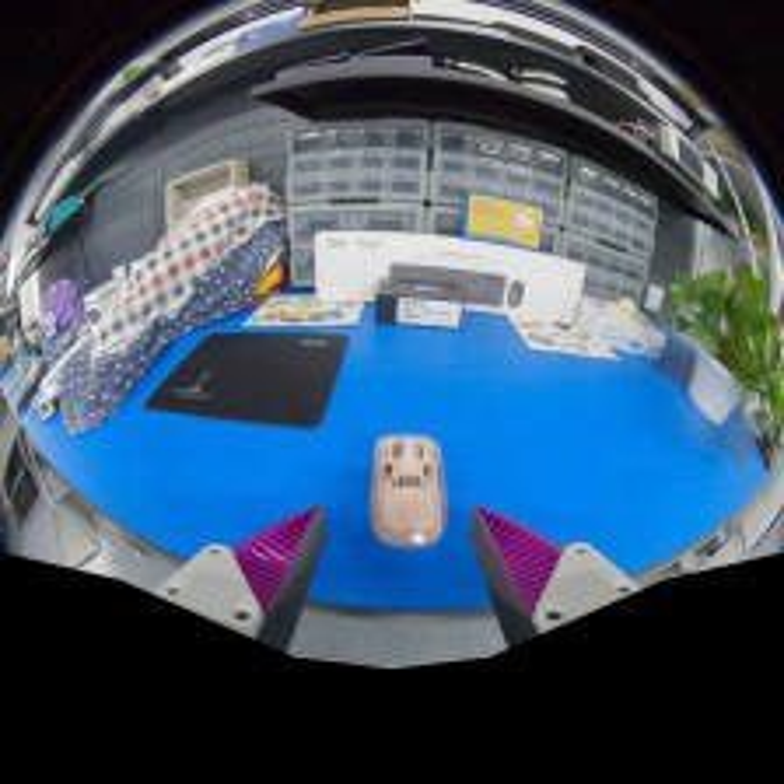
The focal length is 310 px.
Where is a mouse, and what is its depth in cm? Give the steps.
Location: (411, 481)
Opposite edges: (372, 491), (442, 491)
Apparent size = 442 - 372 = 70 px
Physical size ~ 5.5 cm
Distance from the camera = focal length * physical size / apparent size = 310 * 5.5 / 70 = 24.4 cm
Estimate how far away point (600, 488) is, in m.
0.239
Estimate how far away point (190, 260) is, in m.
0.434
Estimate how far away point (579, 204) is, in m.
0.467
